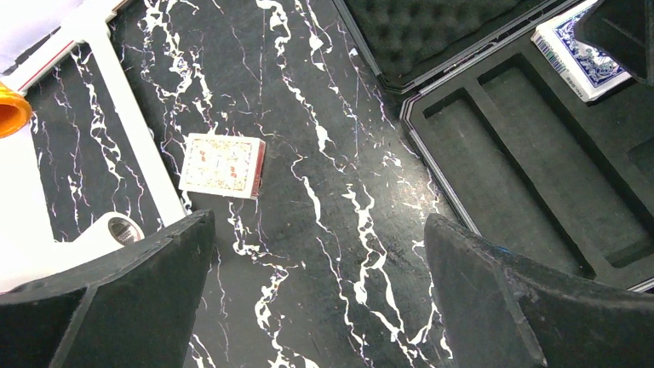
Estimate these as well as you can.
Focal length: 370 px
Input: lateral delta fingertips to the case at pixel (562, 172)
[1] 192 millimetres to the right
[2] 192 millimetres to the left
Output: 1
Input: What's the distance from my viewpoint to the case?
[1] 1759 millimetres
[2] 290 millimetres
[3] 529 millimetres
[4] 965 millimetres
Output: 2
